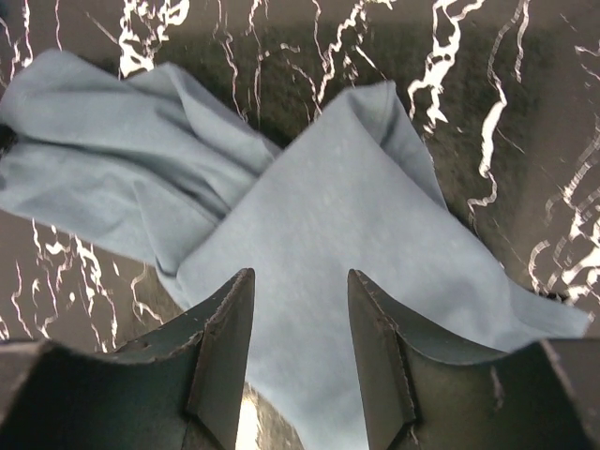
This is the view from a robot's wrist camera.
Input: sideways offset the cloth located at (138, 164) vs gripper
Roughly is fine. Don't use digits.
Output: One hundred nineteen millimetres left
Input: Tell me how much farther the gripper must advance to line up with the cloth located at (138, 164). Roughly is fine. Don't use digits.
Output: One hundred twenty-eight millimetres
